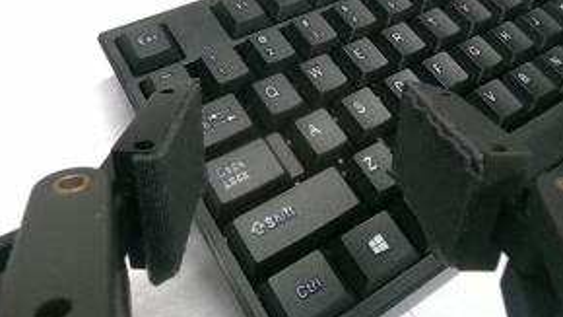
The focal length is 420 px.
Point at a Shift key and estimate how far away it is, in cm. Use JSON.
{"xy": [278, 230], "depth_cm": 11.8}
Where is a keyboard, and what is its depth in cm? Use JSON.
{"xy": [519, 12], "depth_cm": 17.9}
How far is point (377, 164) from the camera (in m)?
0.131
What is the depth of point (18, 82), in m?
0.154
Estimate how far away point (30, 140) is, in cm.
14.3
